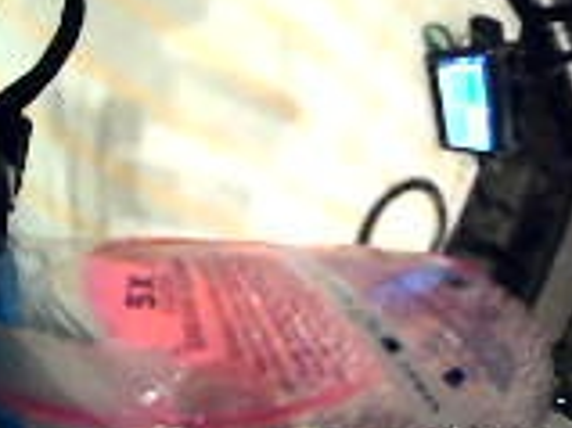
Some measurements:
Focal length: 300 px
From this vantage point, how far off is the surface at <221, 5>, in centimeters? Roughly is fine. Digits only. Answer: 20
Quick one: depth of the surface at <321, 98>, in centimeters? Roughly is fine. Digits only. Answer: 26
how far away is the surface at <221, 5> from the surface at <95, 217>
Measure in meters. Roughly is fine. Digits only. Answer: 0.22
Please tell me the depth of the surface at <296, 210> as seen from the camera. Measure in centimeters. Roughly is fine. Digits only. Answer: 29
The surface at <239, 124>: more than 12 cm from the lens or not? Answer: Yes
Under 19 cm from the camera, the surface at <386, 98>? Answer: No
